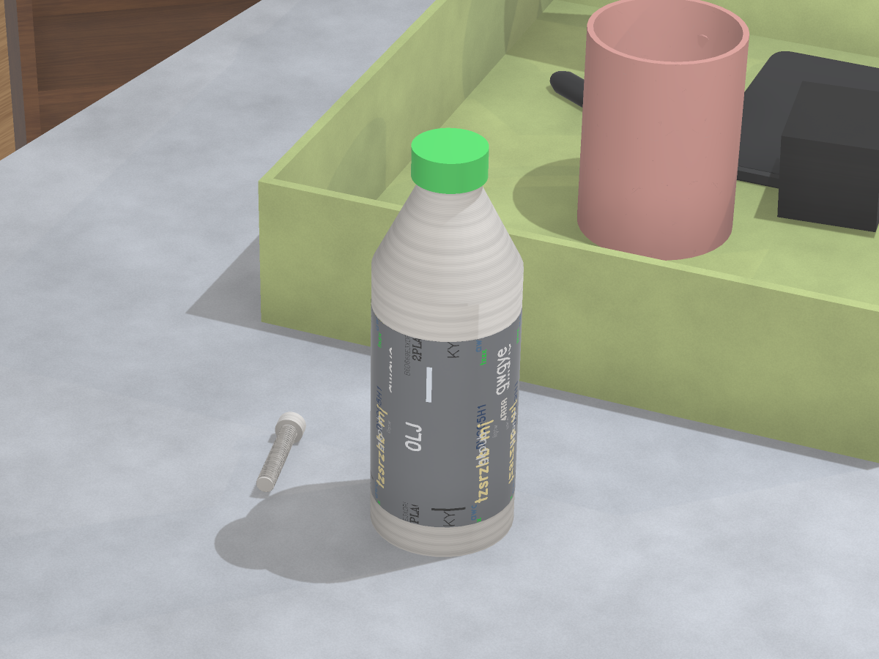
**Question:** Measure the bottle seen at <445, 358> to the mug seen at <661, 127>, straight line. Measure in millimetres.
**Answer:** 263 millimetres

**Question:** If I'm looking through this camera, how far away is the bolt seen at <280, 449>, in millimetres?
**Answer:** 1108 millimetres

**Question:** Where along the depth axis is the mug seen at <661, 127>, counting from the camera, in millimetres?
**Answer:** 1227 millimetres

